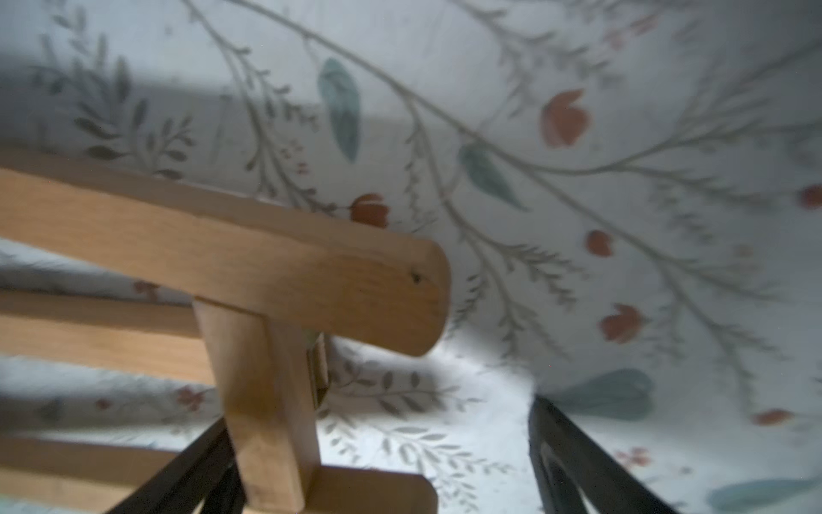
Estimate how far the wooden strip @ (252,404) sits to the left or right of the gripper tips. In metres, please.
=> 0.036 m left.
